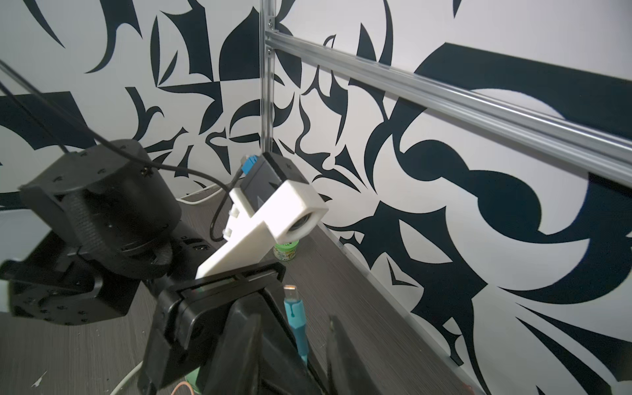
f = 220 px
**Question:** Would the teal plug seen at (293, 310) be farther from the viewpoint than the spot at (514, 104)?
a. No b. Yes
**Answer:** a.

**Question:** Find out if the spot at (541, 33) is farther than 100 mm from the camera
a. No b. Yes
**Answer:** b.

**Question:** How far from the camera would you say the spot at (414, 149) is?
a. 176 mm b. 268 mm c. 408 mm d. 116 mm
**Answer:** c.

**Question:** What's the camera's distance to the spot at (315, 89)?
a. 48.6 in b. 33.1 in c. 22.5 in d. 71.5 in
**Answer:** c.

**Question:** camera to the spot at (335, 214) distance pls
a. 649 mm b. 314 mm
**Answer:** a.

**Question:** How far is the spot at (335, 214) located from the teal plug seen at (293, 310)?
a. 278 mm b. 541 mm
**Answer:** b.

